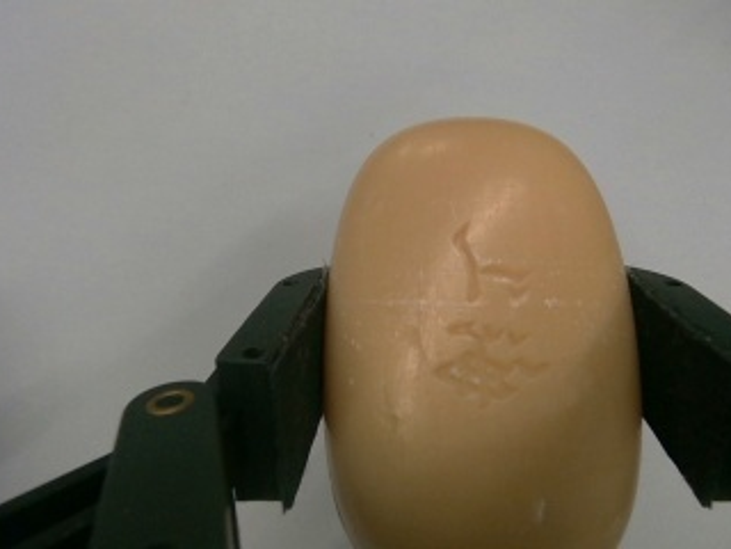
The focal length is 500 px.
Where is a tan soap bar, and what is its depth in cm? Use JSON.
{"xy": [485, 399], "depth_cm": 7.5}
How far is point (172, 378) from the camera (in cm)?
15.7
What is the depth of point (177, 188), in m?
0.188
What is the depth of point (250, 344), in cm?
7.2
